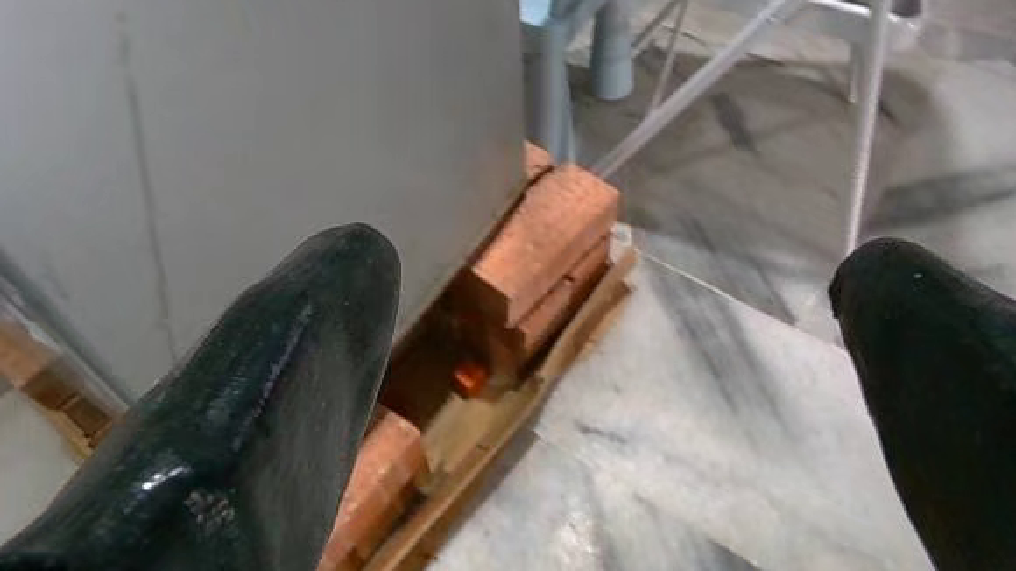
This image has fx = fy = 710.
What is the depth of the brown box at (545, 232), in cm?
85.2
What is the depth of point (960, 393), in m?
0.074
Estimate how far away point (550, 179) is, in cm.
85.2
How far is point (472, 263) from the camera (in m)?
0.771
